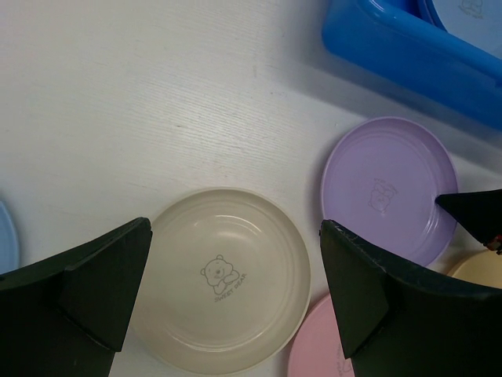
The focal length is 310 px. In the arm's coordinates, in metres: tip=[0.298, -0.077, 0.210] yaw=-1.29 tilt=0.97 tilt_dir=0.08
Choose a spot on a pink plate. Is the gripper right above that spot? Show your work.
Pink plate: at (316, 355)
Where the gripper would land: (192, 217)
Error right in the image ≈ 0.151 m
Error up in the image ≈ -0.166 m
Image right, in the arm's axes = (cos(yaw), sin(yaw)) = (cos(-1.29), sin(-1.29)) = (0.277, -0.961)
Image up, in the arm's axes = (-sin(yaw), cos(yaw)) = (0.961, 0.277)
Move = error right · image right + error up · image up = 0.151 · (0.277, -0.961) + (-0.166) · (0.961, 0.277) = (-0.118, -0.191) m
Target = tip + move = (0.298, -0.077) + (-0.118, -0.191) = (0.180, -0.268) m
Length of the move = √((-0.118)² + (-0.191)²) = 0.225 m
Lined up (within 0.02 m)? 0.225 ≥ 0.02, so no
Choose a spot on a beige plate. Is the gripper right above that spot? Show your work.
Beige plate: at (223, 296)
Where the gripper would land: (192, 217)
Error right in the image ≈ 0.036 m
Error up in the image ≈ -0.087 m
Image right, in the arm's axes = (cos(yaw), sin(yaw)) = (cos(-1.29), sin(-1.29)) = (0.277, -0.961)
Image up, in the arm's axes = (-sin(yaw), cos(yaw)) = (0.961, 0.277)
Move = error right · image right + error up · image up = 0.036 · (0.277, -0.961) + (-0.087) · (0.961, 0.277) = (-0.074, -0.059) m
Target = tip + move = (0.298, -0.077) + (-0.074, -0.059) = (0.224, -0.136) m
Length of the move = √((-0.074)² + (-0.059)²) = 0.095 m
Lined up (within 0.02 m)? 0.095 ≥ 0.02, so no
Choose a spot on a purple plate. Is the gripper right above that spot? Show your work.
Purple plate: at (387, 170)
Where the gripper would land: (192, 217)
Error right in the image ≈ 0.251 m
Error up in the image ≈ 0.060 m
Image right, in the arm's axes = (cos(yaw), sin(yaw)) = (cos(-1.29), sin(-1.29)) = (0.277, -0.961)
Image up, in the arm's axes = (-sin(yaw), cos(yaw)) = (0.961, 0.277)
Move = error right · image right + error up · image up = 0.251 · (0.277, -0.961) + 0.060 · (0.961, 0.277) = (0.127, -0.225) m
Target = tip + move = (0.298, -0.077) + (0.127, -0.225) = (0.425, -0.302) m
Length of the move = √(0.127² + (-0.225)²) = 0.258 m
Lined up (within 0.02 m)? 0.258 ≥ 0.02, so no
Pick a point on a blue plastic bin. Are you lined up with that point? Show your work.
Blue plastic bin: at (372, 33)
Where the gripper would land: (192, 217)
Error right in the image ≈ 0.164 m
Error up in the image ≈ 0.183 m
Image right, in the arm's axes = (cos(yaw), sin(yaw)) = (cos(-1.29), sin(-1.29)) = (0.277, -0.961)
Image up, in the arm's axes = (-sin(yaw), cos(yaw)) = (0.961, 0.277)
Move = error right · image right + error up · image up = 0.164 · (0.277, -0.961) + 0.183 · (0.961, 0.277) = (0.221, -0.107) m
Target = tip + move = (0.298, -0.077) + (0.221, -0.107) = (0.519, -0.184) m
Length of the move = √(0.221² + (-0.107)²) = 0.246 m
Lined up (within 0.02 m)? 0.246 ≥ 0.02, so no
